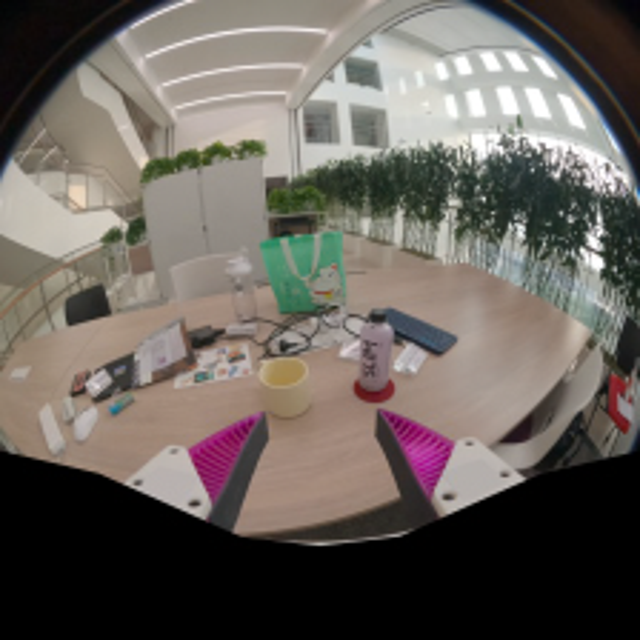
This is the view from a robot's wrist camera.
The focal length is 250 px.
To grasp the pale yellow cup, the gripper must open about 77 millimeters.
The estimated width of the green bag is 239 millimeters.
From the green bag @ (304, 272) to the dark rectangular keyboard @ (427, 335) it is 433 millimeters.
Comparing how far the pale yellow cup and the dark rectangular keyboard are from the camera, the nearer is the pale yellow cup.
